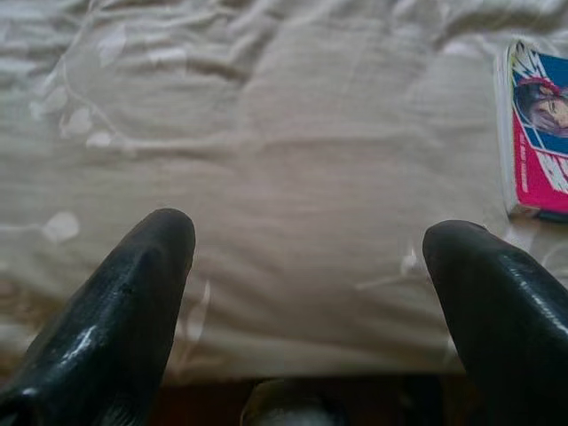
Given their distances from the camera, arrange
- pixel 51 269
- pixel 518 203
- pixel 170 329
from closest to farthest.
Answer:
pixel 170 329 < pixel 51 269 < pixel 518 203

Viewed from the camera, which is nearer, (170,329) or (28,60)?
(170,329)

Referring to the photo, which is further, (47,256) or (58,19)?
(58,19)

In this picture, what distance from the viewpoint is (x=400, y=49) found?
0.979 feet

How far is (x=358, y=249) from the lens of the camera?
0.790ft

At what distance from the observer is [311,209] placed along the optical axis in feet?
0.81

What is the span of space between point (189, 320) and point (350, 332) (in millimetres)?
107

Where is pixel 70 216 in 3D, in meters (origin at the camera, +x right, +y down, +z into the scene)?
(-0.138, 0.002, 0.228)

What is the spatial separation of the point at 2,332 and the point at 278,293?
0.570 feet

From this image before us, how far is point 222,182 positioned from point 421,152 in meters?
0.15

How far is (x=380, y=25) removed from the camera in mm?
303

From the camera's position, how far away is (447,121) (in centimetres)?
28.1

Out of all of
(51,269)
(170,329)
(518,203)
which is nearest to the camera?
(170,329)

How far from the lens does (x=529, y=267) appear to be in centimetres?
6.8

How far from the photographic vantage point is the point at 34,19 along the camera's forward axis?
0.890 feet

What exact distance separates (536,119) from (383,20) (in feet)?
0.49

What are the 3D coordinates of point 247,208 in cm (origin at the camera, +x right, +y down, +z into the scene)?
(-2.6, -0.4, 24.3)

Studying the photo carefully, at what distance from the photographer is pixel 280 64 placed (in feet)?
0.93

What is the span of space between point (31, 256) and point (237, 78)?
0.19 meters

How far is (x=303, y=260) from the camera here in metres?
0.24

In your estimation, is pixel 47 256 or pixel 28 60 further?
pixel 28 60

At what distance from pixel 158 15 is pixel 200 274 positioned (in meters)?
0.21

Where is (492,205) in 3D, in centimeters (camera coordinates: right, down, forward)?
(15.2, -0.6, 26.0)
